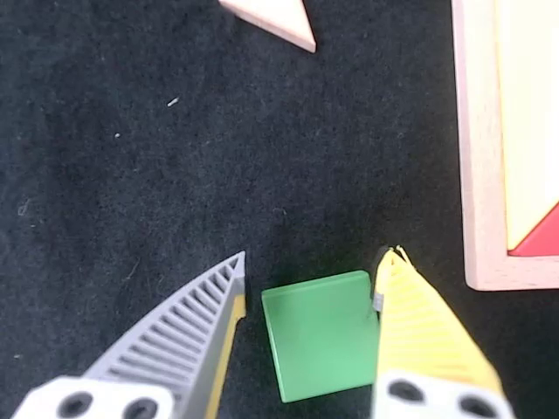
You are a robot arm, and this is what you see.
> So how far away from us is the green square near (319, 335) in this picture? Tell me briefly.
Looks like 0.124 metres.
> Which is the closer of the two, the spot at pixel (472, 361) or the spot at pixel (189, 130)? Tell me briefly.
The spot at pixel (472, 361).
> From the viewpoint of this shot, is the spot at pixel (362, 404) under 0.3 metres away? (yes/no)
Yes.
> Does the spot at pixel (500, 156) lie beyond 0.3 metres of the camera? (yes/no)
No.
> how far is the green square near (319, 335) from the spot at pixel (500, 156) in real life
Tell me briefly.
It's about 0.080 metres.
